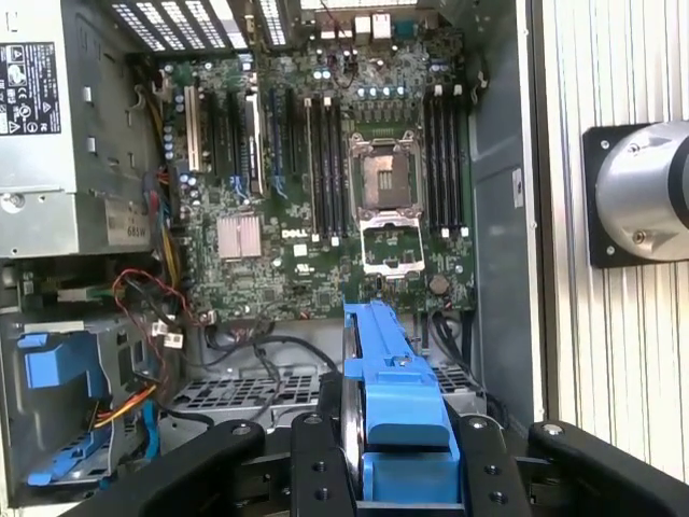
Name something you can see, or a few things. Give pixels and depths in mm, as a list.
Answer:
- motherboard [324,183]: 453 mm

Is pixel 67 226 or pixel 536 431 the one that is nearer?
pixel 536 431

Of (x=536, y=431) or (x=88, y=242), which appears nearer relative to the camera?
(x=536, y=431)

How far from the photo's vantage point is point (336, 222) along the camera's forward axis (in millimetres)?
455

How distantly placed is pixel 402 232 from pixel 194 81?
0.894 ft

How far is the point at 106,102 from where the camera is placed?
35.2 cm

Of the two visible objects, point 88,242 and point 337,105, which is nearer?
point 88,242

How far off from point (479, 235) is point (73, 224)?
0.370 meters

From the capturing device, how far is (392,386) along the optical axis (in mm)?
109

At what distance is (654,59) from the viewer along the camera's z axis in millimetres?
483

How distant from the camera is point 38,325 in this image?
315 millimetres

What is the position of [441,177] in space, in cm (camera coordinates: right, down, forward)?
(10.5, -9.4, 45.7)

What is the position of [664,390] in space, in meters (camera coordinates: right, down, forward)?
(0.374, 0.147, 0.492)

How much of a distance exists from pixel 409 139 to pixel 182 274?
28.2 centimetres

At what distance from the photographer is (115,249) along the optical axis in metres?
0.360

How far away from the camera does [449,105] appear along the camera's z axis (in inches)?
17.82

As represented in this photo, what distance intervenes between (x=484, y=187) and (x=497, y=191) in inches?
1.32

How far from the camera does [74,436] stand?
383 mm
